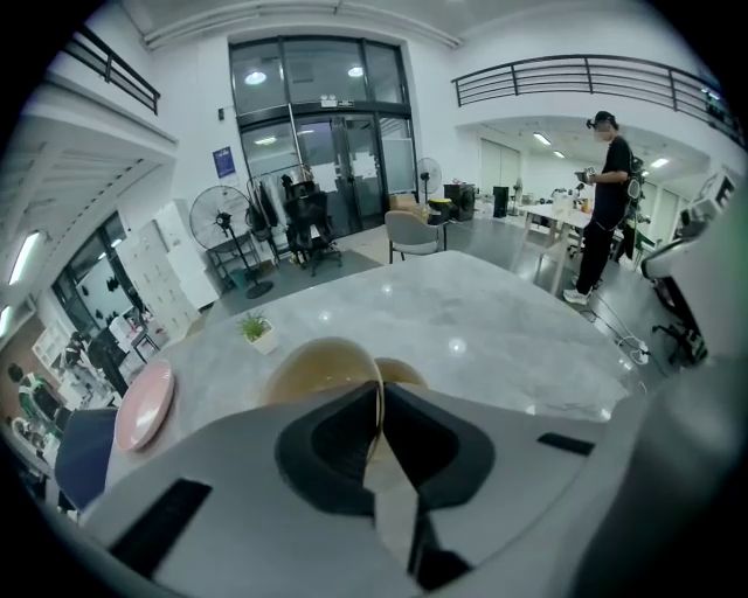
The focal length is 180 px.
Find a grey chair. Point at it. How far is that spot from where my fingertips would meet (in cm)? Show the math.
Where the fingertips would meet: pixel (389, 378), depth ~ 11.0 cm
Grey chair: pixel (411, 234), depth ~ 124.8 cm
Ahead = object depth - fingertip depth = 124.8 - 11.0 = 113.8 cm
Right of the fingertips ~ 25.0 cm
Down from the fingertips ~ -52.7 cm
Straight-line distance = sqrt(ahead**2 + right**2 + down**2) = sqrt(113.8**2 + 25.0**2 + (-52.7)**2) = 127.9 cm
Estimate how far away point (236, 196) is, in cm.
209.9
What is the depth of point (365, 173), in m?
3.206
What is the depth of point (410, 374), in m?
0.202
